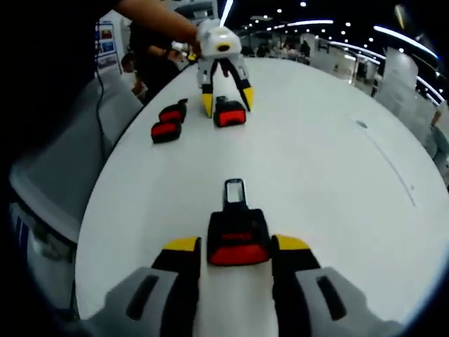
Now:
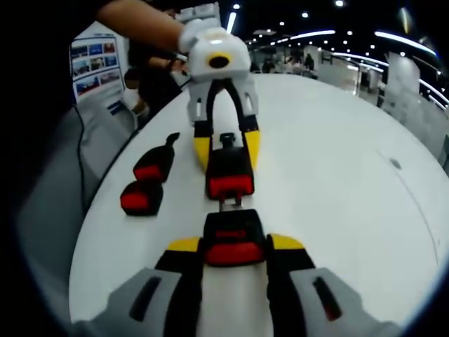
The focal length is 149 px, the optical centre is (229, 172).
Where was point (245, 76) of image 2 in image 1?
[238, 56]
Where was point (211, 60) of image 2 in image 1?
[218, 46]
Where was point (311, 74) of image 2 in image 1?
[306, 60]
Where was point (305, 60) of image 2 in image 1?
[301, 47]
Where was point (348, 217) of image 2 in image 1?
[311, 142]
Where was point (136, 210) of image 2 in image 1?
[163, 136]
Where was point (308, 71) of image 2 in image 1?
[303, 57]
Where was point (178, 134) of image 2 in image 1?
[186, 99]
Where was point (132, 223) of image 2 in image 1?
[157, 149]
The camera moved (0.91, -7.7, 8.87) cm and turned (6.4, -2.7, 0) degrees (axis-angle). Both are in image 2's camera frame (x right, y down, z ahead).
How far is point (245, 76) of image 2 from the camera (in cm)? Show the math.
In image 1: (238, 56)
Lens distortion: too large to triangulate
Depth ≈ 16.0 cm
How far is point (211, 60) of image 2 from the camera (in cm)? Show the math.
In image 1: (218, 46)
Lens distortion: too large to triangulate
Depth ≈ 12.9 cm
